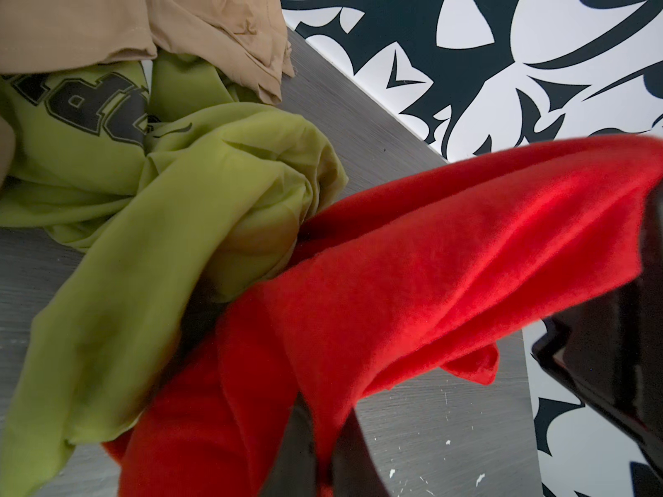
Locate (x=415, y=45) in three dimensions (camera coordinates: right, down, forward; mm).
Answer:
(132, -302, 439)

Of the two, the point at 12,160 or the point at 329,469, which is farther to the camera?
the point at 12,160

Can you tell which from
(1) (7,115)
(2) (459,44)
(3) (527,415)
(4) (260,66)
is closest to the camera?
(1) (7,115)

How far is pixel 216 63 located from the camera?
21.5 centimetres

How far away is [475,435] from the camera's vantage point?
51.4 cm

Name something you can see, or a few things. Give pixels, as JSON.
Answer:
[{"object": "green cloth", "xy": [153, 240]}]

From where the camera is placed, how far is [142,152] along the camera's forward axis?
159 mm

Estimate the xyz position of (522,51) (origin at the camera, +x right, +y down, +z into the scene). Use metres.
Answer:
(0.300, -0.292, 0.446)

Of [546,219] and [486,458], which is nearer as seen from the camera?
[546,219]

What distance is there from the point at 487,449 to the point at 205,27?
710mm

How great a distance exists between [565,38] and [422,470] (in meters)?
0.628

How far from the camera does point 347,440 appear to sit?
6.9 cm

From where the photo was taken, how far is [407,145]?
53.7cm

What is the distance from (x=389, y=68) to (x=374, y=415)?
50.0 cm

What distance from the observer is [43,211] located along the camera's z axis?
0.163 meters

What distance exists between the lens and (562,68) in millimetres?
470

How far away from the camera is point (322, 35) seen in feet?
1.393

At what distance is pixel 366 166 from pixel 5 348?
42.4 centimetres
